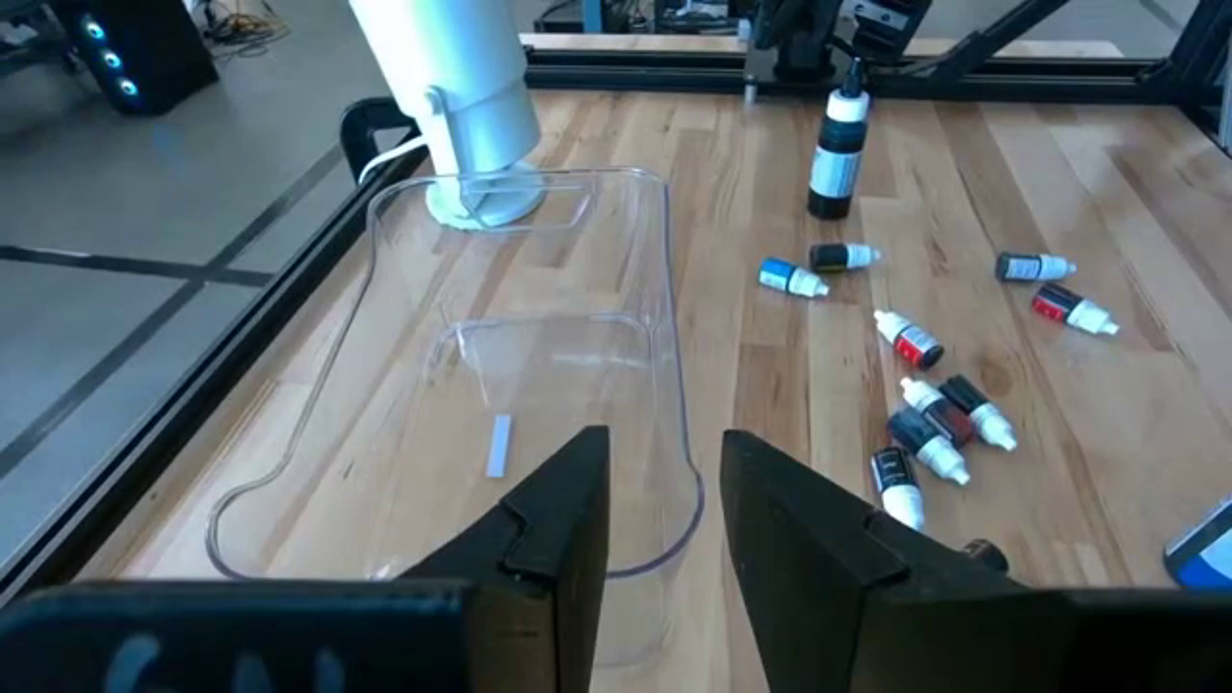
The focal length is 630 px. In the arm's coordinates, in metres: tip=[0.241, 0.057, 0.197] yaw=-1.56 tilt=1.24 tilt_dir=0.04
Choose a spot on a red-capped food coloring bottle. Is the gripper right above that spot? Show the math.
Red-capped food coloring bottle: pixel (917, 345)
Going straight down, the gripper lands: below the image
Error right in the image ≈ 0.157 m
Error up in the image ≈ 0.224 m
Image right, in the arm's axes = (cos(yaw), sin(yaw)) = (cos(-1.56), sin(-1.56)) = (0.011, -1.000)
Image up, in the arm's axes = (-sin(yaw), cos(yaw)) = (1.000, 0.011)
Move = error right × image right + error up × image up = 0.157 × (0.011, -1.000) + 0.224 × (1.000, 0.011) = (0.226, -0.155) m
Goal = tip + move = (0.241, 0.057) + (0.226, -0.155) = (0.467, -0.098) m
Length of the move = √(0.226² + (-0.155)²) = 0.274 m
Lined up (within 0.02 m)? 0.274 ≥ 0.02, so no
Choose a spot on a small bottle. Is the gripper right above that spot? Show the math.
Small bottle: pixel (1059, 305)
Going straight down, the gripper lands: below the image
Error right in the image ≈ 0.262 m
Error up in the image ≈ 0.259 m
Image right, in the arm's axes = (cos(yaw), sin(yaw)) = (cos(-1.56), sin(-1.56)) = (0.011, -1.000)
Image up, in the arm's axes = (-sin(yaw), cos(yaw)) = (1.000, 0.011)
Move = error right × image right + error up × image up = 0.262 × (0.011, -1.000) + 0.259 × (1.000, 0.011) = (0.262, -0.259) m
Goal = tip + move = (0.241, 0.057) + (0.262, -0.259) = (0.503, -0.202) m
Length of the move = √(0.262² + (-0.259)²) = 0.368 m
Lined up (within 0.02 m)? 0.368 ≥ 0.02, so no
